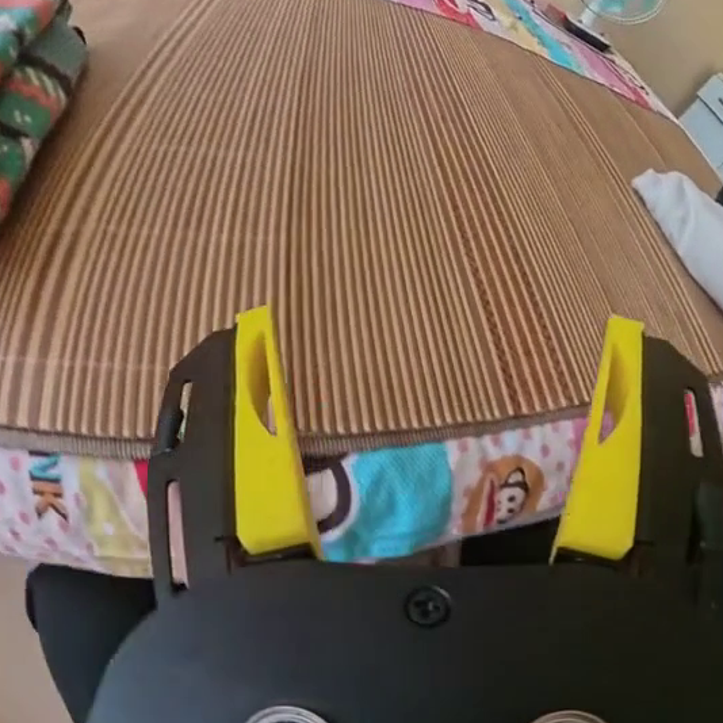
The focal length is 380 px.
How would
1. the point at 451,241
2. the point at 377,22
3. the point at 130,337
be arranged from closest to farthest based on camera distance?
the point at 130,337, the point at 451,241, the point at 377,22

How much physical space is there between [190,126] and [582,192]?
49.5 centimetres

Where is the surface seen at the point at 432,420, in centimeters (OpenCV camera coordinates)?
(4.8, 4.1, 26.0)

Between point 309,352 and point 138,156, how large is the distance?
23.0 centimetres

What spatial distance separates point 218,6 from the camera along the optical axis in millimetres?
398

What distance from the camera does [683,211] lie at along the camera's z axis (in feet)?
1.371

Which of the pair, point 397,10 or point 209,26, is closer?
point 209,26

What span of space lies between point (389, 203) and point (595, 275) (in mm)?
250

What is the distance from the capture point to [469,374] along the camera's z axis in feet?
0.922

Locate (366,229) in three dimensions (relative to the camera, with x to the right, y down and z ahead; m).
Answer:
(0.002, -0.110, 0.310)

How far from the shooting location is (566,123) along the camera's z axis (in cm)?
52.9

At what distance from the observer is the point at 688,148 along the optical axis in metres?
0.745

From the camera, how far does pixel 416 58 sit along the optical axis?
471 mm

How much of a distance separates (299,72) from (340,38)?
0.488 ft

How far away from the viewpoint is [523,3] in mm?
932

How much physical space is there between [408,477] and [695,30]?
2.533 meters

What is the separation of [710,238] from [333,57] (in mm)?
616

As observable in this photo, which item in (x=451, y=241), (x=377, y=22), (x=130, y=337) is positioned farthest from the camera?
(x=377, y=22)

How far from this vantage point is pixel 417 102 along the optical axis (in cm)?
41.4

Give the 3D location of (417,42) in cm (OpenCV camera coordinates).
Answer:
(6.9, -54.4, 50.7)

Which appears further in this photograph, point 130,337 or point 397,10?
point 397,10

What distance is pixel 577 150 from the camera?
19.33 inches

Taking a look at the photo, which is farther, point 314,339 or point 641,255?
point 641,255
